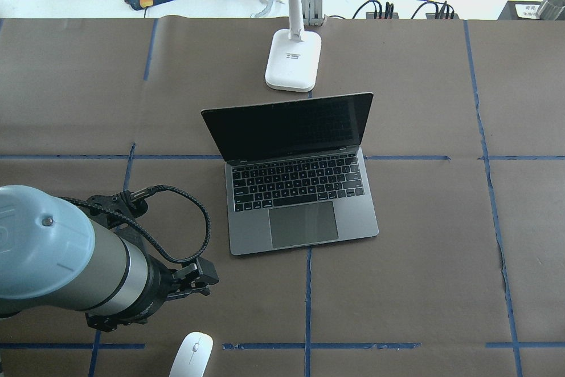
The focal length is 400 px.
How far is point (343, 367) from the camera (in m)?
0.74
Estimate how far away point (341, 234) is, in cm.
82.6
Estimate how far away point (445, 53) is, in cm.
100.7
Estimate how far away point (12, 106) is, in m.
0.94
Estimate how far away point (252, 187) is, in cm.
85.9
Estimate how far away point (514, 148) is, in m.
0.91
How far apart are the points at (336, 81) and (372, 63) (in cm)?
10.5
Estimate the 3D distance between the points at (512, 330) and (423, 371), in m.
0.19
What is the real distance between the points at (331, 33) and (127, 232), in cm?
80.0
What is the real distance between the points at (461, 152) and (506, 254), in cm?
24.4
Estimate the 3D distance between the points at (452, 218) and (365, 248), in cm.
20.2
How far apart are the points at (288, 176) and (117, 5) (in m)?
0.83
